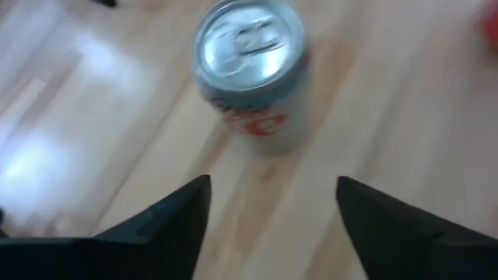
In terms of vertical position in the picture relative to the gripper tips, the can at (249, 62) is further up.
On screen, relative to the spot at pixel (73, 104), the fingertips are lower.
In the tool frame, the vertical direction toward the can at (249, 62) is up.
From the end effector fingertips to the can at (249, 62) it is 61 millimeters.
